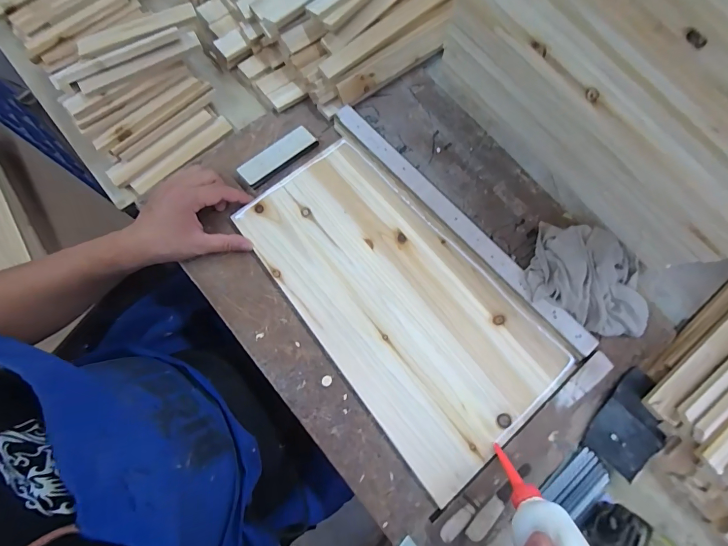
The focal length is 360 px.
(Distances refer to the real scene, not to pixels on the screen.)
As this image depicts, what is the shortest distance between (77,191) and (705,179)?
1.117 metres

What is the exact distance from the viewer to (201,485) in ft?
1.221

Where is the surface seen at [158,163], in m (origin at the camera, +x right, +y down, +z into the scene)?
(-0.281, -0.149, 0.489)

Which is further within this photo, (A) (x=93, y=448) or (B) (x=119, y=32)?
(B) (x=119, y=32)

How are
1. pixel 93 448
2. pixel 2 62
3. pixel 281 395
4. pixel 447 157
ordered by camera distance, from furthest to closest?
pixel 2 62 → pixel 447 157 → pixel 281 395 → pixel 93 448

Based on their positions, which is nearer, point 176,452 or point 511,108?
point 176,452

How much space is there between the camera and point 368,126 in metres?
0.503

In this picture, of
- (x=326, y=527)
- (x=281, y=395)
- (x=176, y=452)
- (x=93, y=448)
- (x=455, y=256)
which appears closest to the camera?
(x=93, y=448)

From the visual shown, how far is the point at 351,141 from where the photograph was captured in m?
0.499

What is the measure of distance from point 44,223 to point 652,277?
3.889 ft

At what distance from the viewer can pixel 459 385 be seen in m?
0.433

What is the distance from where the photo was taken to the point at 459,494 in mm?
396

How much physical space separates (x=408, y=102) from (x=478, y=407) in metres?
0.433

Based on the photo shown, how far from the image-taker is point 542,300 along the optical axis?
0.452 m

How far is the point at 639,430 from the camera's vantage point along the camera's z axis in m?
0.417

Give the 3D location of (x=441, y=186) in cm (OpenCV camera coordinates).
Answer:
(10.8, -12.2, 50.0)

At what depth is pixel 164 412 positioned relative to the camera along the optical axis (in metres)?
0.382

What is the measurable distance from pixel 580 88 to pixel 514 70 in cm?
9.1

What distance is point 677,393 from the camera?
40.5cm

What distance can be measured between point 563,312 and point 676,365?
0.137 m

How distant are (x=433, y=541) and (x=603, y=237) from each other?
0.421 metres

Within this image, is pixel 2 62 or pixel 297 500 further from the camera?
pixel 2 62

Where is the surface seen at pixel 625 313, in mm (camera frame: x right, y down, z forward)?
(324, 50, 443)
